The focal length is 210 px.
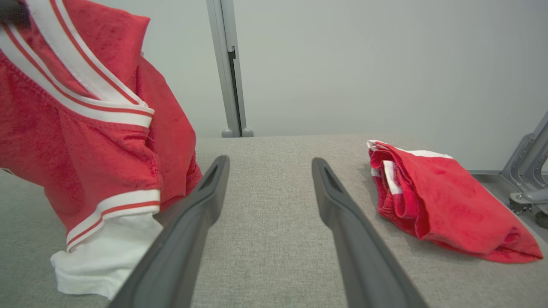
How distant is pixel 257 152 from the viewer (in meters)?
0.372

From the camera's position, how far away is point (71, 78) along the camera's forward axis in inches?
5.89

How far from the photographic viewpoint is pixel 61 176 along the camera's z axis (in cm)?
18.6

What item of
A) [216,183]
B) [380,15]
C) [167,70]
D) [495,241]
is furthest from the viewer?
[167,70]

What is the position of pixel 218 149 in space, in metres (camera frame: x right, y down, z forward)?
(-0.101, -0.004, 0.388)

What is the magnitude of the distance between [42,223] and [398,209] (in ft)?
1.358

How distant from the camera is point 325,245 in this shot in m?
0.212

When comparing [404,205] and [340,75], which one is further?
[340,75]

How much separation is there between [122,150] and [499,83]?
941mm

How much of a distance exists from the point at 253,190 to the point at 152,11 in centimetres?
58.0

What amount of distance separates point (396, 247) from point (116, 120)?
0.282m

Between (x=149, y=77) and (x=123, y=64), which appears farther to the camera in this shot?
(x=149, y=77)

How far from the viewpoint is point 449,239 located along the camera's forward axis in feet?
0.600

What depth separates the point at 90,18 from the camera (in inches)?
5.93

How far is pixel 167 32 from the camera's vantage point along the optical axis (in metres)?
0.569

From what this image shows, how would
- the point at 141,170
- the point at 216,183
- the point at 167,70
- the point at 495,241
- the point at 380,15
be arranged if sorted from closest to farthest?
the point at 216,183 < the point at 141,170 < the point at 495,241 < the point at 380,15 < the point at 167,70

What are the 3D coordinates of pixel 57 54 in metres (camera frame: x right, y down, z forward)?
(-0.154, -0.070, 0.142)

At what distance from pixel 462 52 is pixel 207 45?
0.720 meters

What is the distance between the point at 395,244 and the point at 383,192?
0.069 m

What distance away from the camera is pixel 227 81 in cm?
63.8

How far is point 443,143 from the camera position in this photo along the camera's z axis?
0.711 meters

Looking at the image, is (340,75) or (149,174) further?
(340,75)

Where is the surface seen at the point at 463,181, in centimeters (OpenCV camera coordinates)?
(24.0, 3.8, 25.5)
